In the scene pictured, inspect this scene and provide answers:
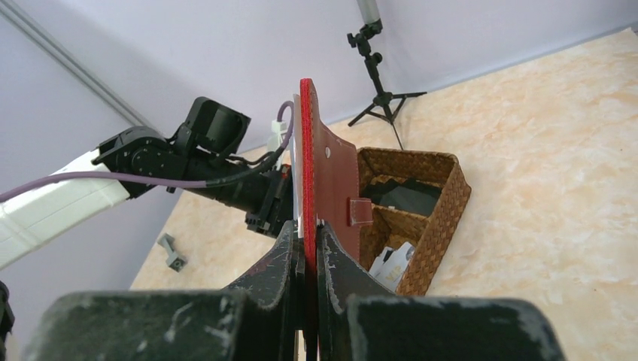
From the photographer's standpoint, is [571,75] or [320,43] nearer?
[571,75]

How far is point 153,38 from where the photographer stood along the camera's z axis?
76.1 centimetres

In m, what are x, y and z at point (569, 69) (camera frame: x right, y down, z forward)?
(0.434, -0.196, 0.556)

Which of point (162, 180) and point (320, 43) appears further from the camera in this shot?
point (320, 43)

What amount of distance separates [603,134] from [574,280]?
0.754 feet

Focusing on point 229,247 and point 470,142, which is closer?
point 470,142

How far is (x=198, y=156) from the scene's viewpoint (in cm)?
38.0

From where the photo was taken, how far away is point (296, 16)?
25.80 inches

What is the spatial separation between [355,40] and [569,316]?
51.8cm

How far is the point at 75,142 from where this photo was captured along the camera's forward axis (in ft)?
2.73

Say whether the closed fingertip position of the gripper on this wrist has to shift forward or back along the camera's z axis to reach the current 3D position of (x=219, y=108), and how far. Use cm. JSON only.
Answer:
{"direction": "forward", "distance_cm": 22.4}

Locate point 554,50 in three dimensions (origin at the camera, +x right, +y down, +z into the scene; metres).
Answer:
(0.445, -0.251, 0.607)

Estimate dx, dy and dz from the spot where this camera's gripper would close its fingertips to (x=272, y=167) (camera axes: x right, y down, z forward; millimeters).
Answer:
(-58, -41, 286)

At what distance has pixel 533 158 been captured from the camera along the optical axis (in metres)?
0.49

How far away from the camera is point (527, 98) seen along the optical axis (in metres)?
0.56

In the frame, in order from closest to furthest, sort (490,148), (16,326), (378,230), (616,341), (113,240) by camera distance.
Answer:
(616,341) → (378,230) → (490,148) → (16,326) → (113,240)

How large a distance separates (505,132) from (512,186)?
0.371ft

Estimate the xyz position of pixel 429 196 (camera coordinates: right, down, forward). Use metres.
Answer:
(0.178, 0.022, 0.523)

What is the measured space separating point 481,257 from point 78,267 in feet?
2.90

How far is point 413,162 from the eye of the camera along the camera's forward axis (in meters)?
0.53

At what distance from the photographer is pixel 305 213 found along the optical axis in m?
0.11

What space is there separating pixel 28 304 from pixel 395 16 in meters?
0.97

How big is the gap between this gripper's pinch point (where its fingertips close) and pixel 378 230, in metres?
0.37

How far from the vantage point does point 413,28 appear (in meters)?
0.64

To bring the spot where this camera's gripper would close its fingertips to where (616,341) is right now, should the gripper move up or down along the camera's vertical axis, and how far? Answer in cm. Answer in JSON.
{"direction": "down", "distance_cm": 13.5}

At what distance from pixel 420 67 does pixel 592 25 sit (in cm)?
29.9

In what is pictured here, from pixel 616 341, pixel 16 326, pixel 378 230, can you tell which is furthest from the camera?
pixel 16 326
